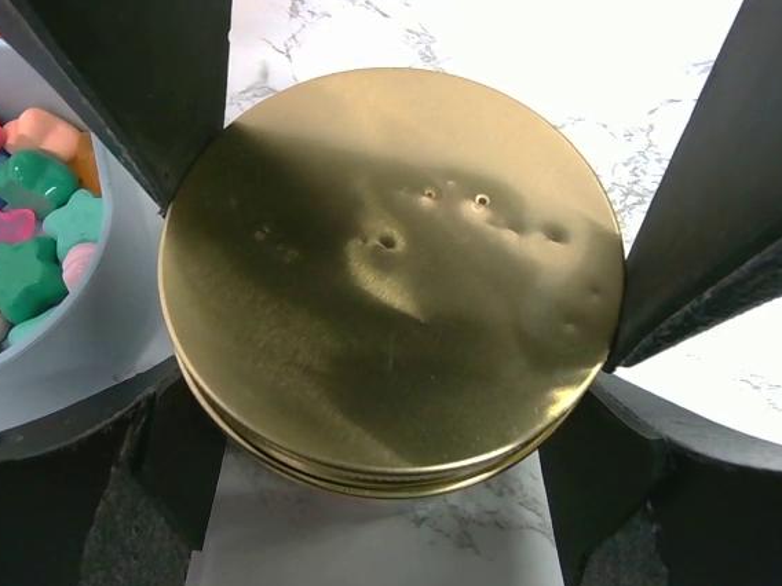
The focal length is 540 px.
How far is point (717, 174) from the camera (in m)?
0.066
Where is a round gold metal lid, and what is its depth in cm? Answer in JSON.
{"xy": [393, 260], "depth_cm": 9.0}
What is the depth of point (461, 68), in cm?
21.2
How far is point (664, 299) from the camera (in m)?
0.072
